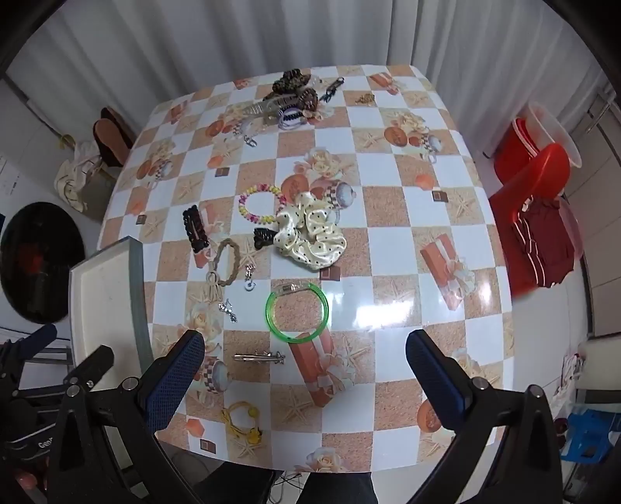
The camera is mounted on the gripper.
1. Which has the lower depth value, the surface at 217,398 or the surface at 266,140?
It's the surface at 217,398.
2. Please determine how far apart the surface at 137,135 and the surface at 217,398 are.
The distance is about 1060 millimetres.
3. The surface at 500,202 is how far from the camera?
Approximately 596 millimetres.
4. Is the surface at 495,245 less than 200 millimetres out from the lens?
no
